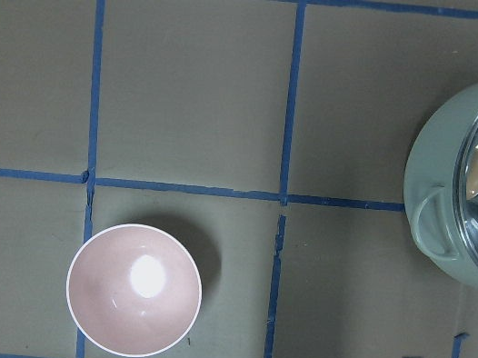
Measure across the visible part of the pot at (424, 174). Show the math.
Physical span ≈ 20.6 cm
Edges: (463, 90), (463, 283)
Span in the image = 283 − 90 = 193 px
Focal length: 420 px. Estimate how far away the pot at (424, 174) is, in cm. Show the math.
Depth = focal length × physical span ÷ span in the image = 420 × 20.6 ÷ 193 = 44.8 cm
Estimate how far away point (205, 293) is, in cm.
53.3
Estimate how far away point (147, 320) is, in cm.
51.8
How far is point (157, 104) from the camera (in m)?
0.513
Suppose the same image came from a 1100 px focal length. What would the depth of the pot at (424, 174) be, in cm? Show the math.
Depth = focal length × physical span ÷ span in the image = 1100 × 20.6 ÷ 193 = 117.4 cm
